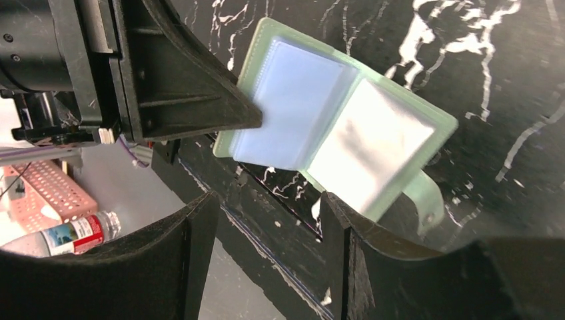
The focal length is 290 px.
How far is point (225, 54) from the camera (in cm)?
30.8
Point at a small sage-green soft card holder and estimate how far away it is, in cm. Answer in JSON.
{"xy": [352, 131], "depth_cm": 21.8}
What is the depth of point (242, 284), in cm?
37.0
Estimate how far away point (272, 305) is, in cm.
33.8
